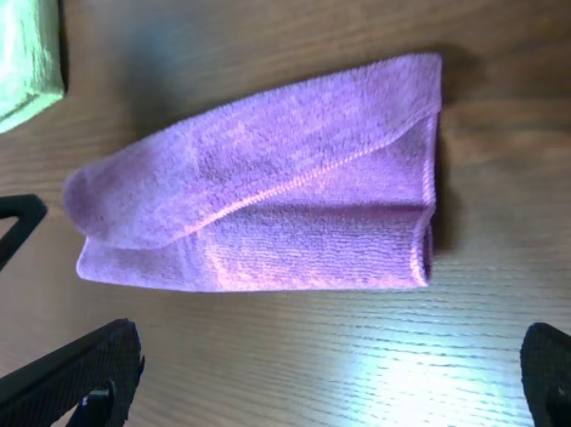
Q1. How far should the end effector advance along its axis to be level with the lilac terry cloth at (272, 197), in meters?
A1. I'd say 0.140 m.

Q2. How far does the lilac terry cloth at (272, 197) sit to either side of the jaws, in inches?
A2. Should be 1.3 in left.

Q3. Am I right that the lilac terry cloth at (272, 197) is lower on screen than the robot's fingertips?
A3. No.

